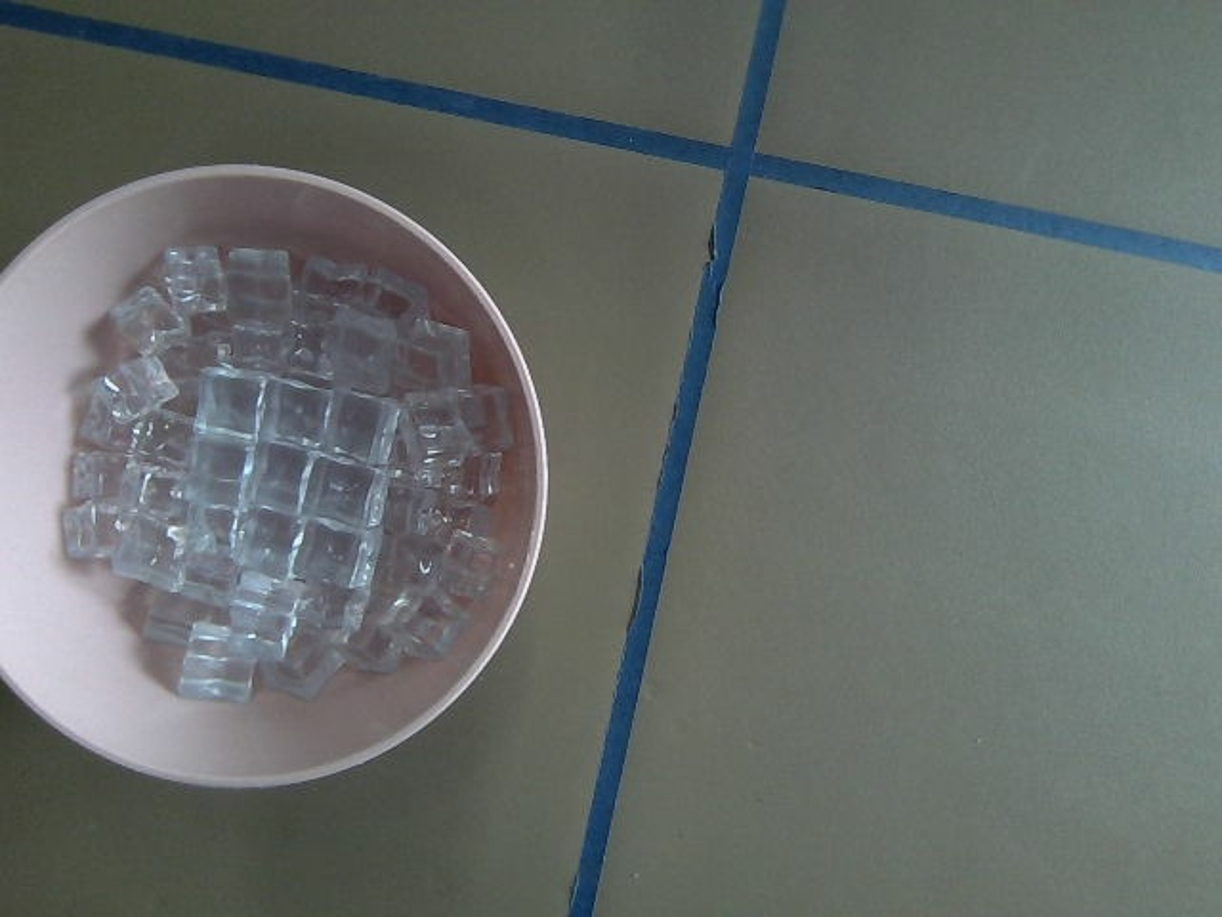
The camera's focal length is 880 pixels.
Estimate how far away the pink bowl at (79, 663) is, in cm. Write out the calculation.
Physical size ~ 19.9 cm
Edges: (273, 169), (273, 784)
Size in the image = 784 - 169 = 615 px
Distance = focal length * physical size / size in the image = 880 * 19.9 / 615 = 28.5 cm
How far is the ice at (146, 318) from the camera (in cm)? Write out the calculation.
Physical size ~ 2.2 cm
Edges: (128, 300), (171, 343)
Size in the image = sqrt((171 - 128)**2 + (343 - 300)**2) = 61 px
Distance = focal length * physical size / size in the image = 880 * 2.2 / 61 = 31.7 cm
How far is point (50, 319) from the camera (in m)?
0.309
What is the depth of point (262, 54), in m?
0.378
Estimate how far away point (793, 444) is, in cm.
37.8
